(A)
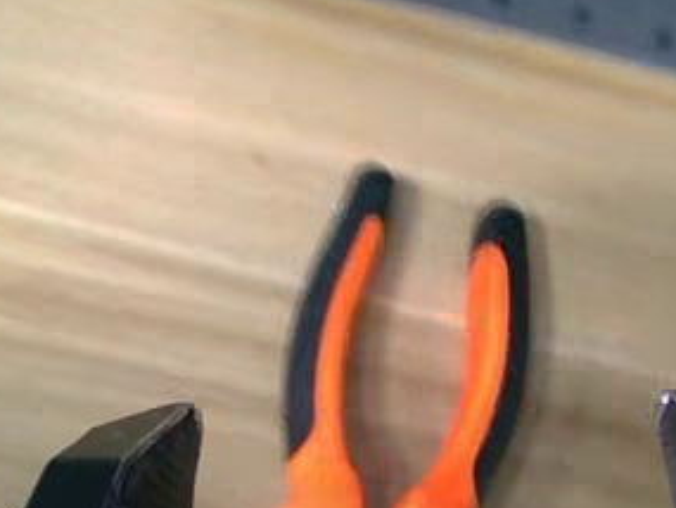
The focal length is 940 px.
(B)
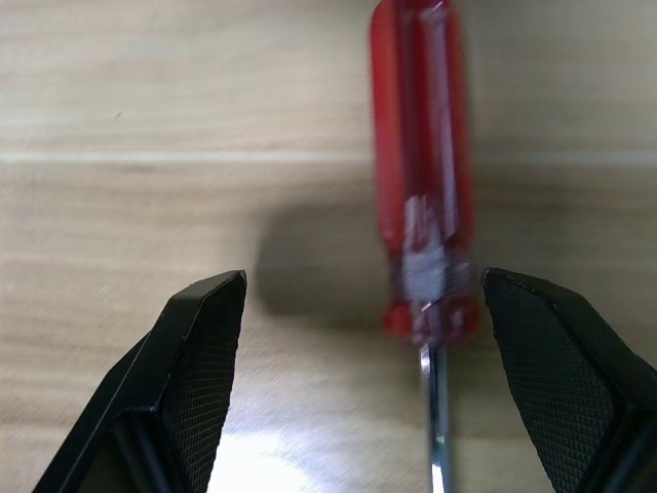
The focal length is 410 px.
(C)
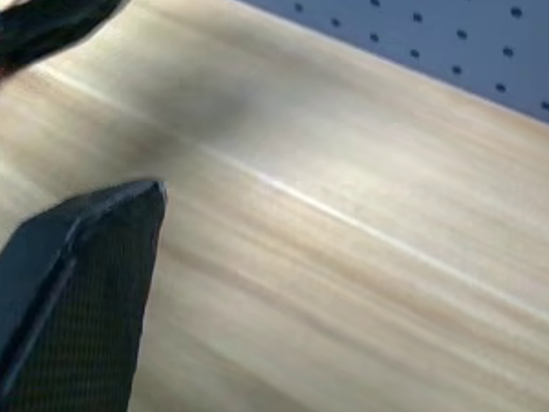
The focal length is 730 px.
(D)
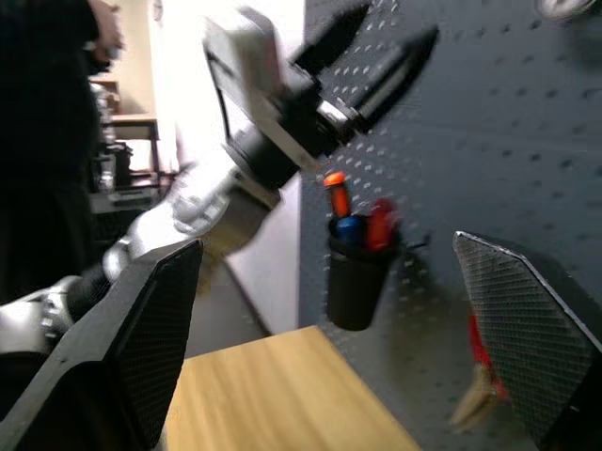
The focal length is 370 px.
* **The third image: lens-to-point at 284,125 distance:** 14.0 inches.
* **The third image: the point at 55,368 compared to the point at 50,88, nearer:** The point at 55,368.
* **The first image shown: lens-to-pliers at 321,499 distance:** 7.3 inches.
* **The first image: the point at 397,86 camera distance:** 10.6 inches.
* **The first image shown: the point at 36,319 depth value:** 8.6 inches.
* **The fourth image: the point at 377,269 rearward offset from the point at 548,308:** 12.1 inches.
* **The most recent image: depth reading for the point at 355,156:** 19.6 inches.
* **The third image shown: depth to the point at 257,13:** 16.2 inches.
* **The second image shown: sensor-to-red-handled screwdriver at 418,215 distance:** 3.7 inches.
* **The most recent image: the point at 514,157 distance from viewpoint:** 11.6 inches.
